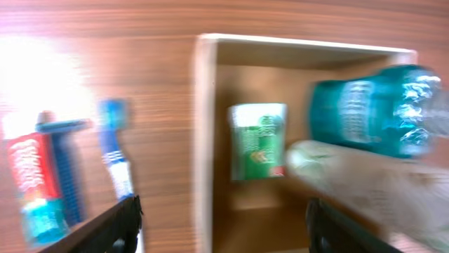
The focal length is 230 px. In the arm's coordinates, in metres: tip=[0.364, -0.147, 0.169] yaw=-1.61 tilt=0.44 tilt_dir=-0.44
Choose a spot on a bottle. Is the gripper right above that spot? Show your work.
Bottle: at (391, 189)
Spot straight below the gripper: (204, 163)
Offset right in the image ≈ 0.116 m
Offset up in the image ≈ -0.008 m
Image right, in the arm's axes = (cos(yaw), sin(yaw)) = (cos(-1.61), sin(-1.61)) = (-0.039, -0.999)
Image up, in the arm's axes = (-sin(yaw), cos(yaw)) = (0.999, -0.039)
Move = offset right · image right + offset up · image up = 0.116 · (-0.039, -0.999) + (-0.008) · (0.999, -0.039) = (-0.013, -0.116) m
New position = tip + move = (0.364, -0.147) + (-0.013, -0.116) = (0.351, -0.263) m
Length of the move = √((-0.013)² + (-0.116)²) = 0.117 m
Lined up (within 0.02 m)? 0.117 ≥ 0.02, so no
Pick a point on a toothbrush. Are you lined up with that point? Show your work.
Toothbrush: at (113, 107)
Spot straight below the gripper: (204, 163)
Offset right in the image ≈ -0.093 m
Offset up in the image ≈ 0.045 m
Image right, in the arm's axes = (cos(yaw), sin(yaw)) = (cos(-1.61), sin(-1.61)) = (-0.039, -0.999)
Image up, in the arm's axes = (-sin(yaw), cos(yaw)) = (0.999, -0.039)
Move = offset right · image right + offset up · image up = -0.093 · (-0.039, -0.999) + 0.045 · (0.999, -0.039) = (0.049, 0.091) m
New position = tip + move = (0.364, -0.147) + (0.049, 0.091) = (0.413, -0.056) m
Length of the move = √(0.049² + 0.091²) = 0.103 m
Lined up (within 0.02 m)? 0.103 ≥ 0.02, so no
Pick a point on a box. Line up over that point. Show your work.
Box: at (255, 69)
Spot straight below the gripper: (204, 163)
Offset right in the image ≈ 0.070 m
Offset up in the image ≈ 0.095 m
Image right, in the arm's axes = (cos(yaw), sin(yaw)) = (cos(-1.61), sin(-1.61)) = (-0.039, -0.999)
Image up, in the arm's axes = (-sin(yaw), cos(yaw)) = (0.999, -0.039)
Move = offset right · image right + offset up · image up = 0.070 · (-0.039, -0.999) + 0.095 · (0.999, -0.039) = (0.092, -0.074) m
New position = tip + move = (0.364, -0.147) + (0.092, -0.074) = (0.456, -0.221) m
Length of the move = √(0.092² + (-0.074)²) = 0.118 m
Lined up to begin with (within 0.02 m)? 0.118 ≥ 0.02, so no
